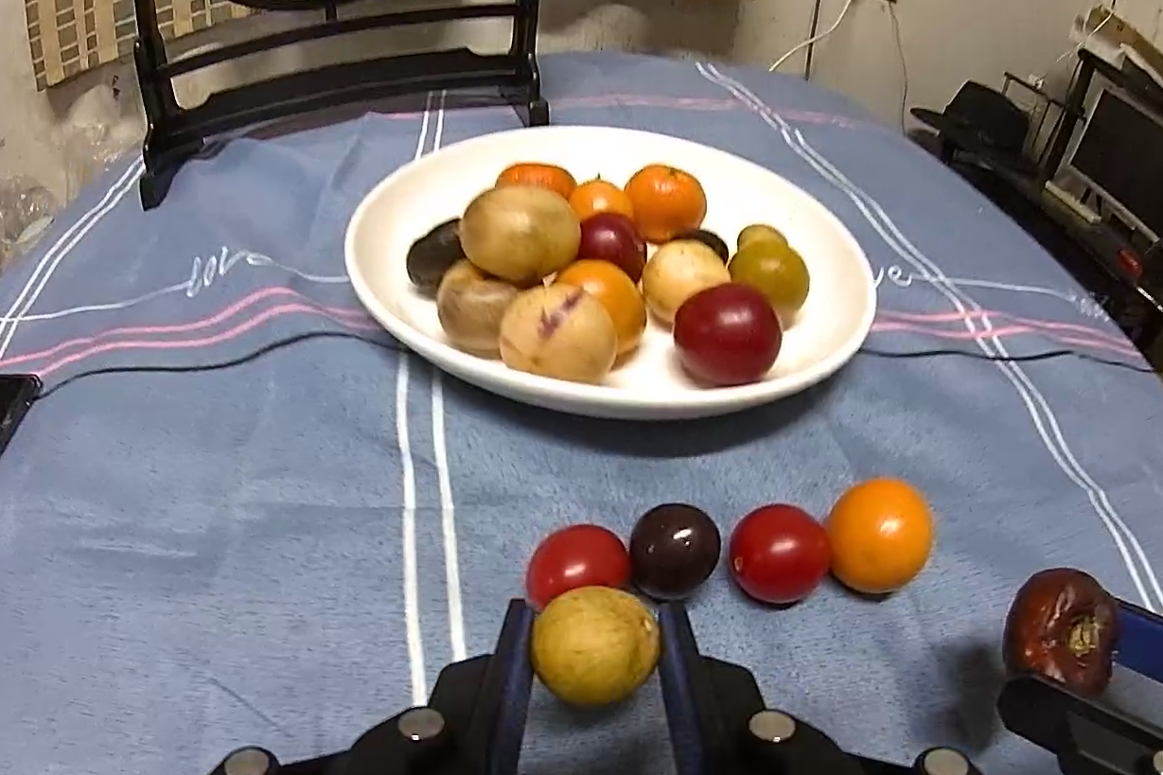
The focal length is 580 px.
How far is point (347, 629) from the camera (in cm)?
15.9
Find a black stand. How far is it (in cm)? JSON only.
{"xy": [329, 70], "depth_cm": 38.2}
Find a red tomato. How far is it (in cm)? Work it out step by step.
Position in the image: (577, 562)
Endpoints: (525, 575), (628, 549)
Span in pixels = √((628 - 525)² + (575 - 549)²) = 106 px
Real span ≈ 2.9 cm
Distance = focal length · real span / span in pixels = 580 · 2.9 / 106 = 15.9 cm
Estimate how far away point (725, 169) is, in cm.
32.3
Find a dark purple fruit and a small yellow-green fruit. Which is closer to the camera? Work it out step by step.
Dark purple fruit: pixel (672, 551), depth ≈ 16.0 cm
Small yellow-green fruit: pixel (596, 645), depth ≈ 10.6 cm
Depths: 10.6 < 16.0
Closer to the camera: small yellow-green fruit
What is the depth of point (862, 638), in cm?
16.9
